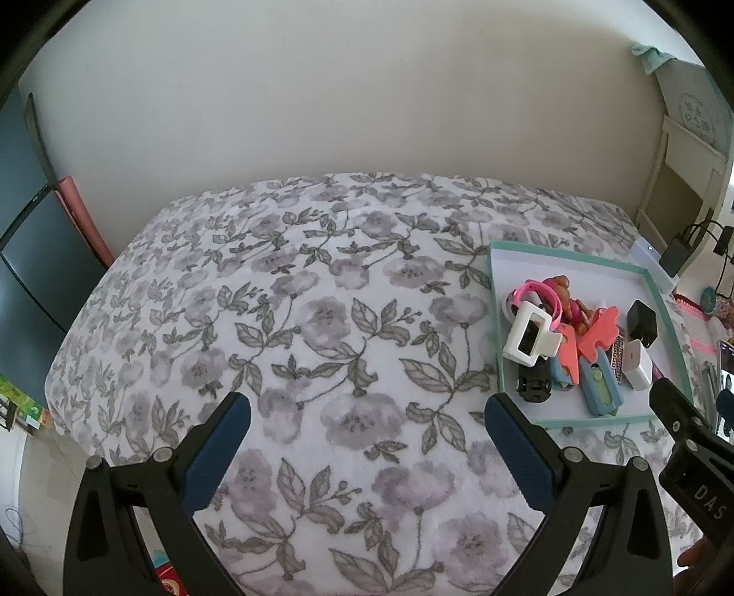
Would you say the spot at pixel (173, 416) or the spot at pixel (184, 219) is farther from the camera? the spot at pixel (184, 219)
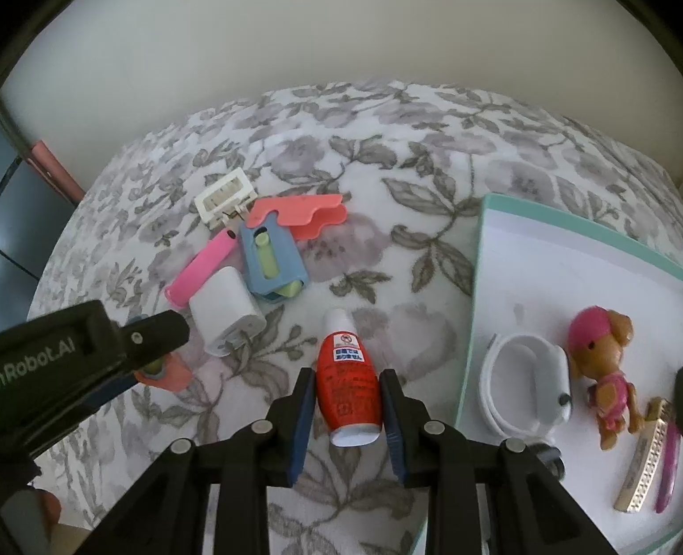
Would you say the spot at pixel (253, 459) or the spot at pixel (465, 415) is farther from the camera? the spot at pixel (465, 415)
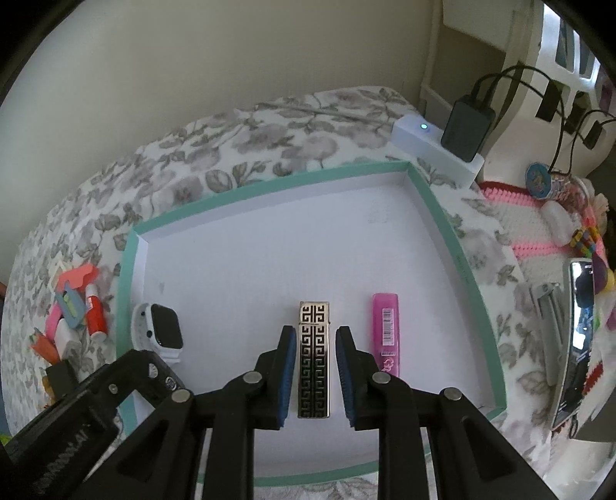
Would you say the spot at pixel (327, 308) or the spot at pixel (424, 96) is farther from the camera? the spot at pixel (424, 96)
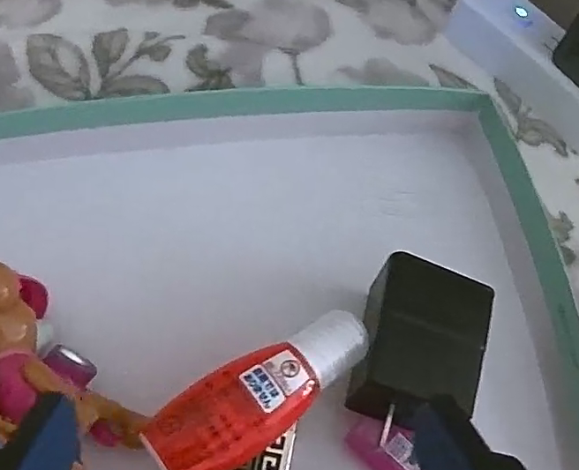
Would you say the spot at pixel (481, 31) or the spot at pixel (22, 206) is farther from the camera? the spot at pixel (481, 31)
